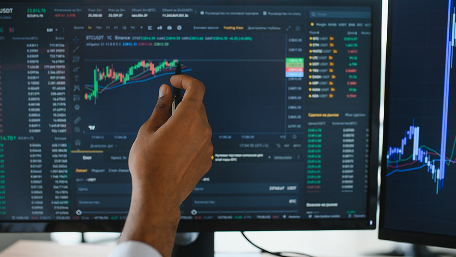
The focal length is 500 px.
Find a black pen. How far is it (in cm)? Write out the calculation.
Location: (176, 91)
Edge pixels: (172, 114), (178, 62)
Span in pixels = sqrt((178 - 172)^2 + (114 - 62)^2) = 52 px
Physical span: about 5.5 cm
Depth = focal length * physical span / span in pixels = 500 * 5.5 / 52 = 52.9 cm
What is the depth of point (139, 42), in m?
0.545
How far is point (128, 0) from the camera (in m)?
0.540
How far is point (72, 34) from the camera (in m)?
0.540
